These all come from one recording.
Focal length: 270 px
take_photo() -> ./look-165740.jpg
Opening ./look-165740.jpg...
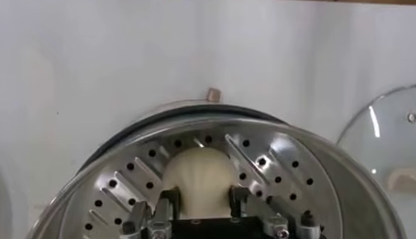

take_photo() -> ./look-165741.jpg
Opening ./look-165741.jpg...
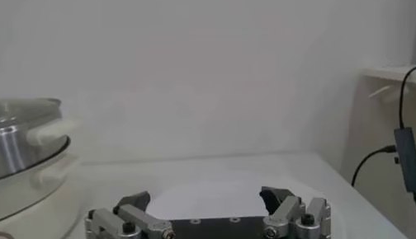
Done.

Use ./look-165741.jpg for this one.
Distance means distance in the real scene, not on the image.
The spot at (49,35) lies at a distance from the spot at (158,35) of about 281 millimeters.
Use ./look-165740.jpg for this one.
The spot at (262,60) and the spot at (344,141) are 194 millimeters apart.
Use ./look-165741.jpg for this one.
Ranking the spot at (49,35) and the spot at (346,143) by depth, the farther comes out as the spot at (346,143).
